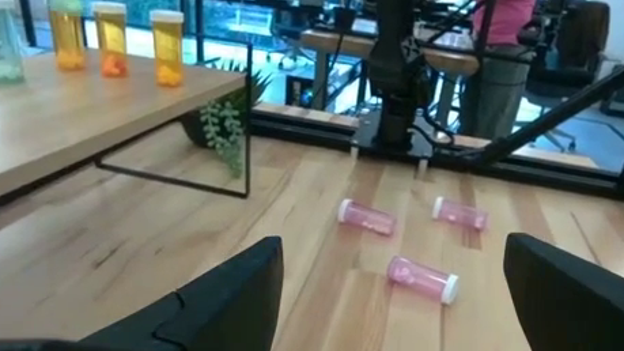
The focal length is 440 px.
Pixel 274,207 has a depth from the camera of 0.517 m.
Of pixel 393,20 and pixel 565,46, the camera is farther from pixel 565,46.
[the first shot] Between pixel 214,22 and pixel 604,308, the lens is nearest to pixel 604,308.
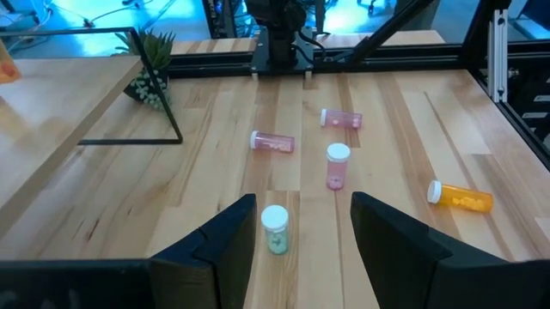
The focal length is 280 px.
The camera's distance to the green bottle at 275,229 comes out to 0.262 m.
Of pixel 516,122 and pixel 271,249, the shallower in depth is pixel 271,249.
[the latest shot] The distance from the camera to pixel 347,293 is 0.272 m.
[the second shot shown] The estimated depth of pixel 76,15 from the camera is 3.371 m.
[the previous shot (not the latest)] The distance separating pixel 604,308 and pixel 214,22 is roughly 4.684 m.
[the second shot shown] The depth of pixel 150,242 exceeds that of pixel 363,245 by 0.233 m.
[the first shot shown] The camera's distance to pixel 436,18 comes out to 2.191 m.
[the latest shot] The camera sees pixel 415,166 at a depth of 0.379 m.
